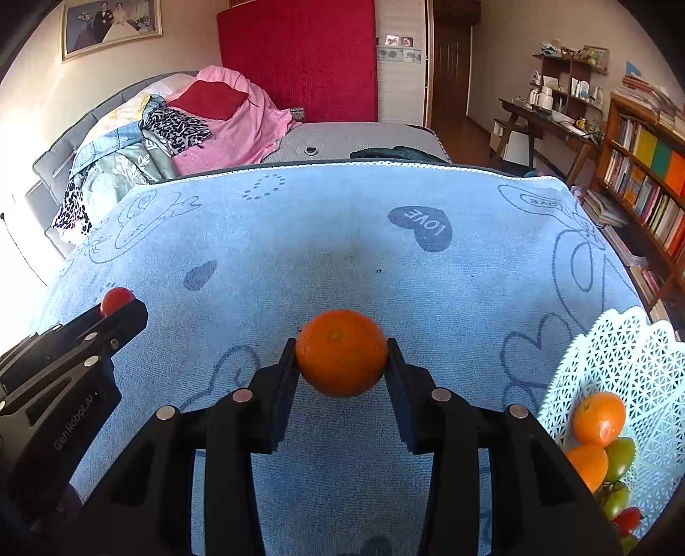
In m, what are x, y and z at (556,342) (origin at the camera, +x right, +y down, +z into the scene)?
(0.165, 0.047, 0.145)

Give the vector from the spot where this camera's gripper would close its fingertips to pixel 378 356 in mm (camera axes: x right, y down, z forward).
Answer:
(15, -6, -27)

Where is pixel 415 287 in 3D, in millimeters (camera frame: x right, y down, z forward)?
(57, 5, 193)

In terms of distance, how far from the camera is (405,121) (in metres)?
2.648

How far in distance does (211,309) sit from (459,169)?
373mm

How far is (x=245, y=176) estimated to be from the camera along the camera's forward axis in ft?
1.193

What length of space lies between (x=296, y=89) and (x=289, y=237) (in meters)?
2.866

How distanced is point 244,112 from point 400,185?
152.1 centimetres

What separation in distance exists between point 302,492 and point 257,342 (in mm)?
103

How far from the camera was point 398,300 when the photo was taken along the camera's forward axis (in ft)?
0.610

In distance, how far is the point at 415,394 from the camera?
77 mm

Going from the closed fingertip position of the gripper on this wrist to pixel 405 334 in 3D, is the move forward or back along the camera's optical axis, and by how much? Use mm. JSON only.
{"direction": "forward", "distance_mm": 39}

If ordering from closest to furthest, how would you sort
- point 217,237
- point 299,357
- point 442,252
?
1. point 299,357
2. point 442,252
3. point 217,237

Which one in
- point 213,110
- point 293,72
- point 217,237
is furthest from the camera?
point 293,72

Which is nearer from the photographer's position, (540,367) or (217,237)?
(540,367)

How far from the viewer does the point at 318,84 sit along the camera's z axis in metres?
2.195

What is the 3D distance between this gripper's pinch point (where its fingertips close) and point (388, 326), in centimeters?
5.4

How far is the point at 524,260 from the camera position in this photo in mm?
199

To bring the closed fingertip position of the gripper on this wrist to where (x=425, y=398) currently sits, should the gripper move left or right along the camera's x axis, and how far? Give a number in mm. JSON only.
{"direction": "right", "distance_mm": 26}

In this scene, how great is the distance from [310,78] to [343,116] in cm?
57.1

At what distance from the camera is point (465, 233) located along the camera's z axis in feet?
0.766

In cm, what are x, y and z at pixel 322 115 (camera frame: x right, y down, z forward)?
(-17.9, -177.9, 243.0)

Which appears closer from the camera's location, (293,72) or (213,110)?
(213,110)

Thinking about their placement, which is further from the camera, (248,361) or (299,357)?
(248,361)

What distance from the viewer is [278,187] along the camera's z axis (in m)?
0.324

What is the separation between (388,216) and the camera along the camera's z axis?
10.25 inches

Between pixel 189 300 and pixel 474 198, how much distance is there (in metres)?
0.324
